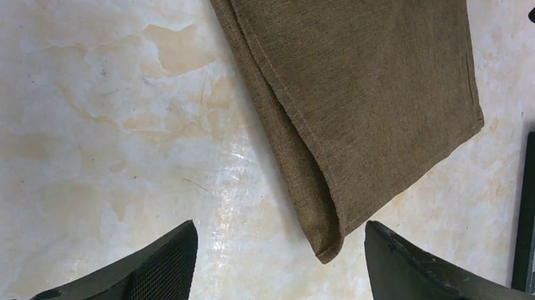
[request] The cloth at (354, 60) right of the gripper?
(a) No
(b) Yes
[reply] b
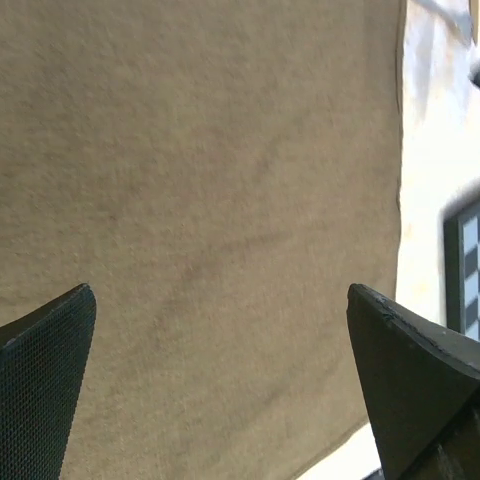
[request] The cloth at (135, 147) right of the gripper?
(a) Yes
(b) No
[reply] b
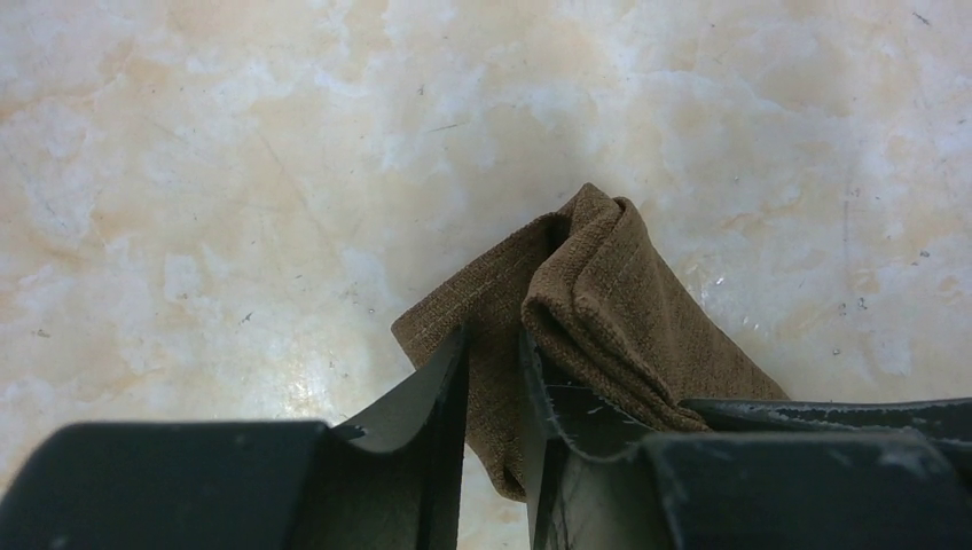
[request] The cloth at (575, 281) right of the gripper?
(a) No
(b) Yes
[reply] b
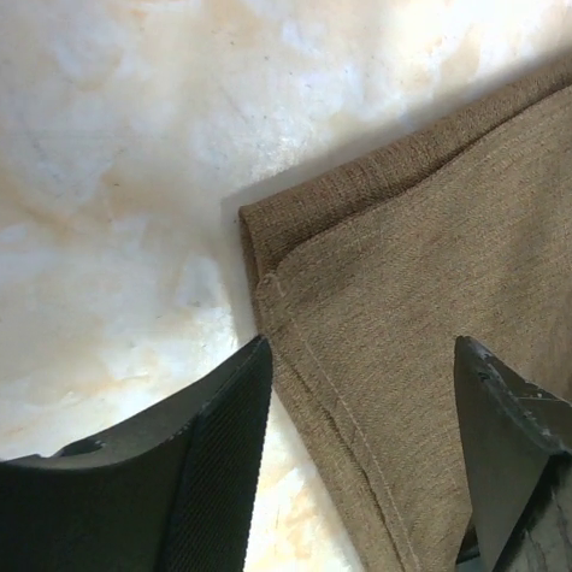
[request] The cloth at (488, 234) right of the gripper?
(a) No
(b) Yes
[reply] b
